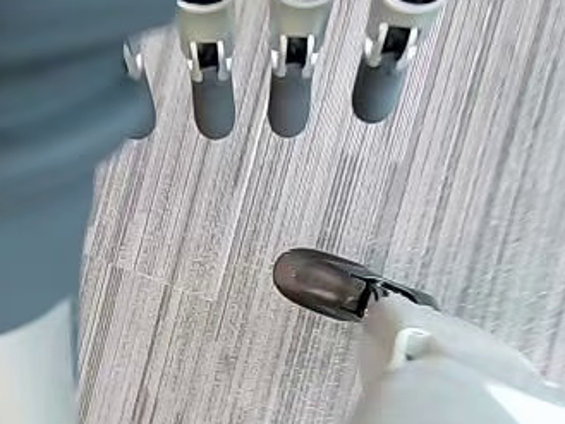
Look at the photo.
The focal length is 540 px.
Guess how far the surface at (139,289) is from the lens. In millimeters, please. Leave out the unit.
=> 816
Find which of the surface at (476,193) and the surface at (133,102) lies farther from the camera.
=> surface at (476,193)
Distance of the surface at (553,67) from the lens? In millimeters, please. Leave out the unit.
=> 632
